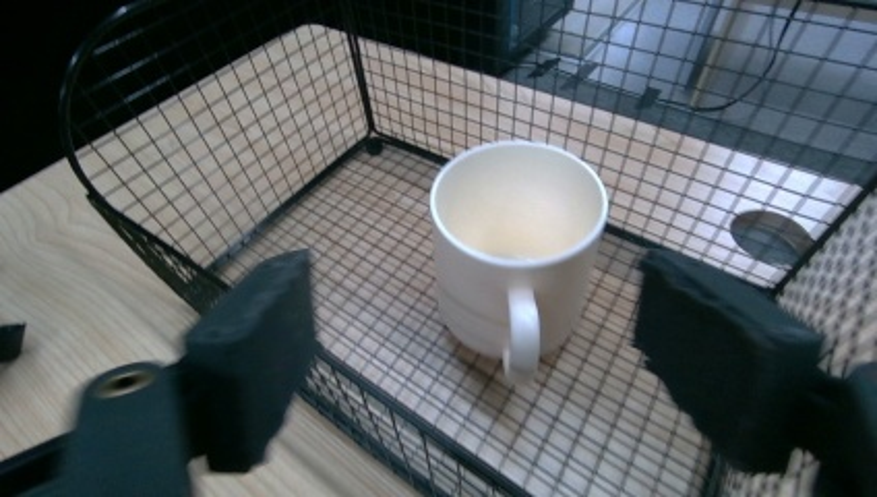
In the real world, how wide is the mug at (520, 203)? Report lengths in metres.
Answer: Probably around 0.075 metres.
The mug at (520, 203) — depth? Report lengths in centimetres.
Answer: The camera is 27.3 centimetres from the mug at (520, 203).
